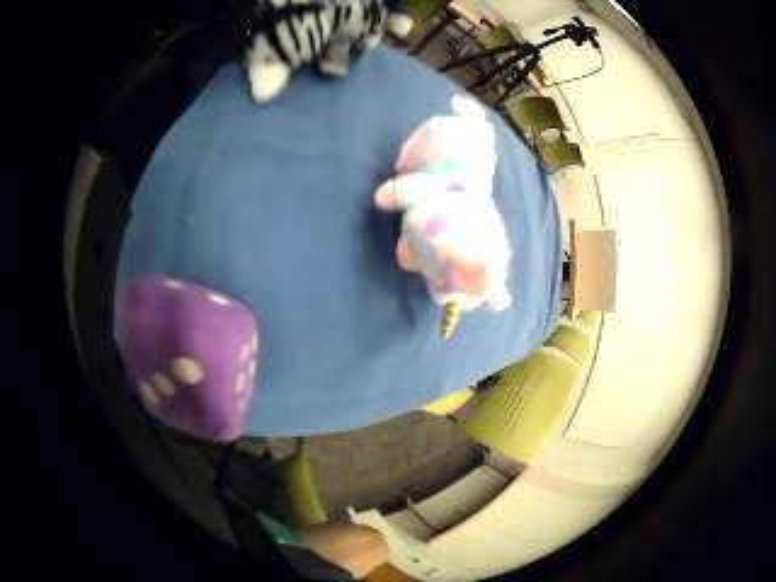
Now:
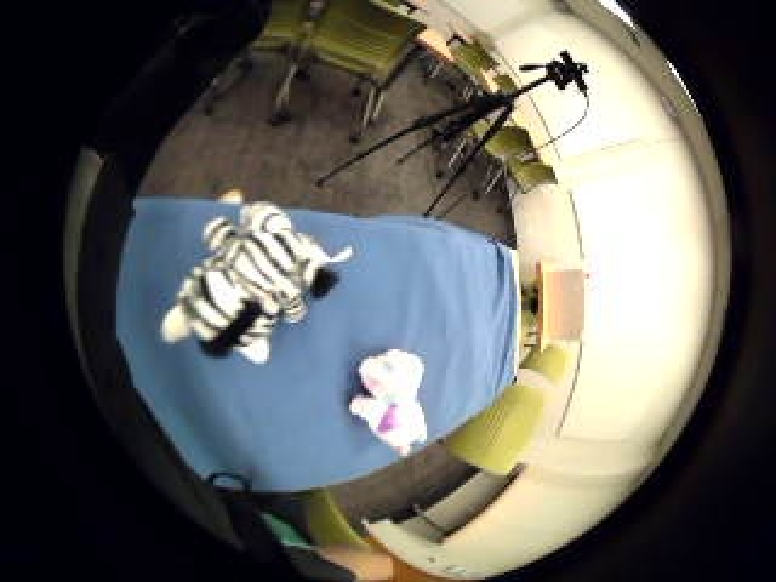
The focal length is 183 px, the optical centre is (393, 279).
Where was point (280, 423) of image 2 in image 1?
[242, 215]
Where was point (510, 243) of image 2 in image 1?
hidden
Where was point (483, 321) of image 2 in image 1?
[533, 219]
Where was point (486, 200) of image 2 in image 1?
hidden
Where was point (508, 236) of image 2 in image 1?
hidden
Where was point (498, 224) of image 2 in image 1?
hidden
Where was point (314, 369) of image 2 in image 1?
[333, 141]
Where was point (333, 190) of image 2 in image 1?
hidden
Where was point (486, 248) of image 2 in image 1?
[526, 152]
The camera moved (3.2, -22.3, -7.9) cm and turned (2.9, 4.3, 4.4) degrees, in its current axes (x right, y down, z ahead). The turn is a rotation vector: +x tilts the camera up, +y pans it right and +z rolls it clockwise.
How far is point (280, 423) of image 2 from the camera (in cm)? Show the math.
In image 1: (242, 215)
Lens distortion: too large to triangulate
Estimated depth ~ 17.5 cm
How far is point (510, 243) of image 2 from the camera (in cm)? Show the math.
In image 1: hidden, so can't triangulate
Estimated depth ~ 195.6 cm
